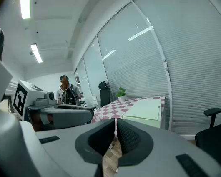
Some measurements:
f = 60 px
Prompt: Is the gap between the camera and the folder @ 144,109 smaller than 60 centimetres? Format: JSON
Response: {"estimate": true}

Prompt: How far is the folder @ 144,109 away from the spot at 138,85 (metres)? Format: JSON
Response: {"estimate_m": 0.548}

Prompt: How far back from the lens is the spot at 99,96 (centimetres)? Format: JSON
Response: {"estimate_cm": 174.6}

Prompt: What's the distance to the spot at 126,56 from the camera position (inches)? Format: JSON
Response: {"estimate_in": 36.7}

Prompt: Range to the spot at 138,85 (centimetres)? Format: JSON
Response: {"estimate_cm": 90.2}

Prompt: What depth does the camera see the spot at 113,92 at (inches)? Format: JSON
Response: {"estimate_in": 52.5}

